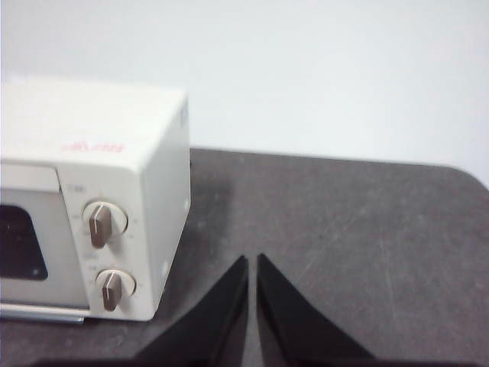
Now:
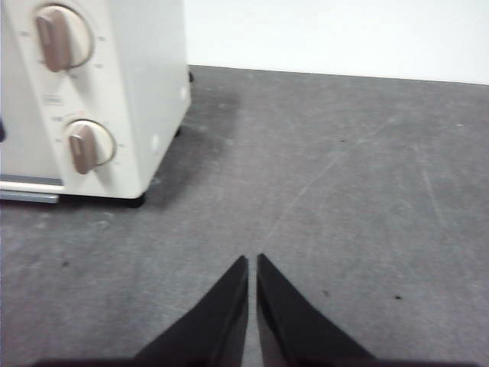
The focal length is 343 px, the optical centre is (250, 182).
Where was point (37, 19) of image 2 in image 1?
[91, 220]
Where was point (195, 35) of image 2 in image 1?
[192, 122]
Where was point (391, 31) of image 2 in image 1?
[363, 123]
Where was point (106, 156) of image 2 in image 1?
[128, 294]
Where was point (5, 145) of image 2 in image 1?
[46, 282]
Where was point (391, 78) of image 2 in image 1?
[364, 160]
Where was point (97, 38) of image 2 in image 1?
[132, 221]
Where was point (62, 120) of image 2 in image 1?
[96, 269]
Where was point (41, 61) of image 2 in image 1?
[86, 233]
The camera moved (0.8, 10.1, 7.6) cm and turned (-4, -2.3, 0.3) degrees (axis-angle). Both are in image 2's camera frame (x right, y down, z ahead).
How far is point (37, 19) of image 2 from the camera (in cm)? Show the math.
In image 1: (91, 220)
Lens distortion: small
Corrected for the turn = (91, 220) rotated by (4, 2.3, -0.3) degrees = (108, 196)
Parallax in y = 196 - 19 = 177 px
Pixels from centre = 196 - 182 = 14 px
Depth = (focal length * move down - pixels from centre * move ahead) / parallax = (343 * 10.1 - 14 * 7.6) / 177 = (3464.3 - 106.4) / 177 = 3357.9 / 177 = 19.0 cm
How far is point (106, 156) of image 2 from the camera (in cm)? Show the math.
In image 1: (128, 294)
Lens distortion: small
Corrected for the turn = (128, 294) rotated by (4, 2.3, -0.3) degrees = (146, 267)
Parallax in y = 267 - 156 = 111 px
Pixels from centre = 267 - 182 = 85 px
Depth = (focal length * move down - pixels from centre * move ahead) / parallax = (343 * 10.1 - 85 * 7.6) / 111 = (3464.3 - 646) / 111 = 2818.3 / 111 = 25.4 cm
